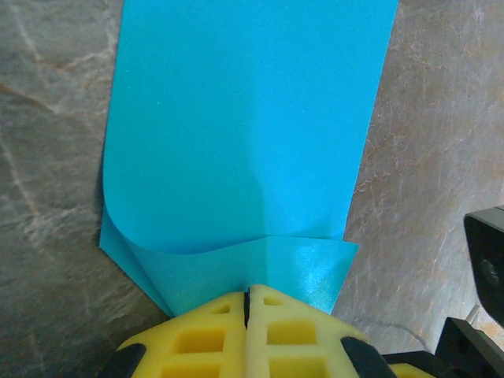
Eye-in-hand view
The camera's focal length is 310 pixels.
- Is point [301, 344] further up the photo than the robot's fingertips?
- no
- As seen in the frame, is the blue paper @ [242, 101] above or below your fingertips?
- above
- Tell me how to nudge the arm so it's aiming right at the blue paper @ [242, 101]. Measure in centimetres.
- left 0.3 cm, up 5.8 cm
